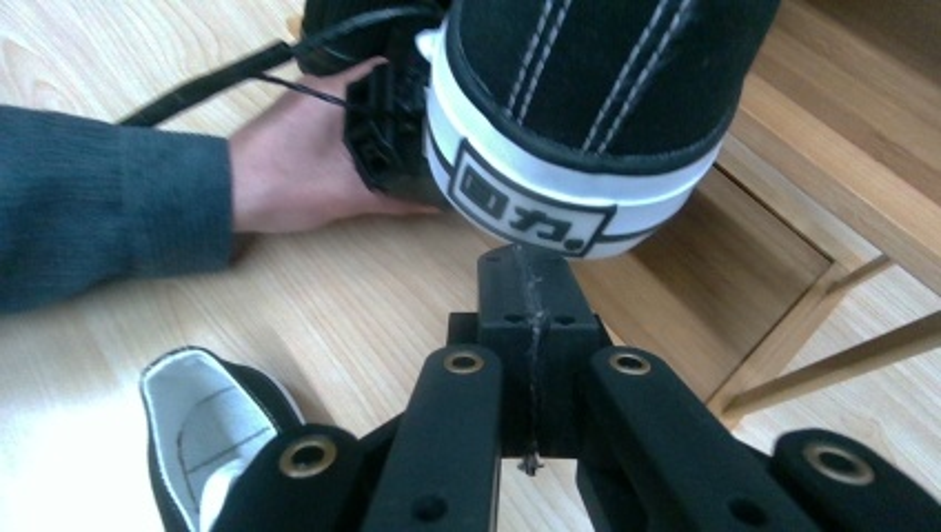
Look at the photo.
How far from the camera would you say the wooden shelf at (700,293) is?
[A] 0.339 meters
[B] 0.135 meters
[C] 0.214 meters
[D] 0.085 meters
[A]
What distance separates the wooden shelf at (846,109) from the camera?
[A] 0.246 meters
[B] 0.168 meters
[B]
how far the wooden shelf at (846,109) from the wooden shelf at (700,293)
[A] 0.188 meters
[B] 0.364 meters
[A]
